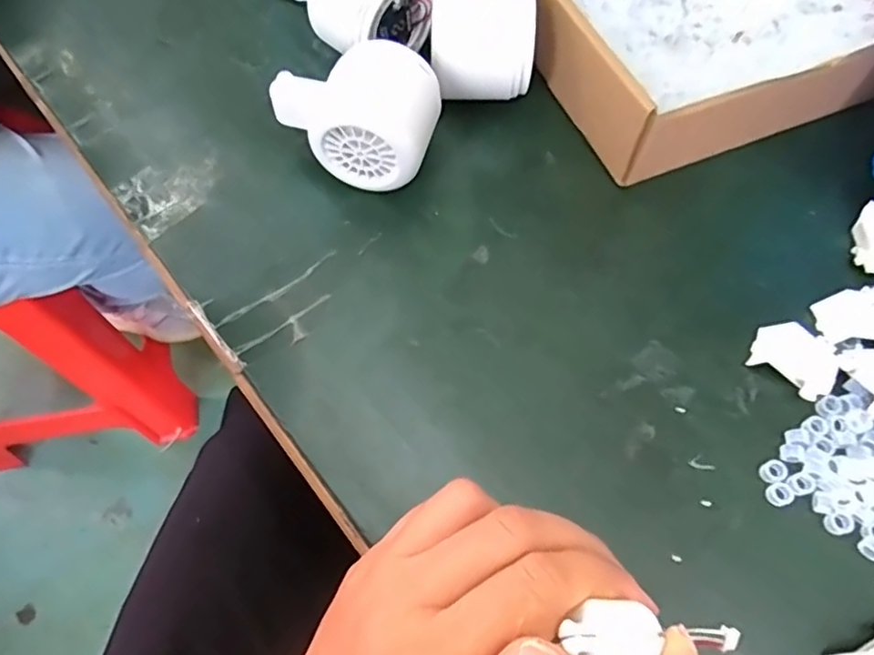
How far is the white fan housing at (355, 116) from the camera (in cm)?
32.4
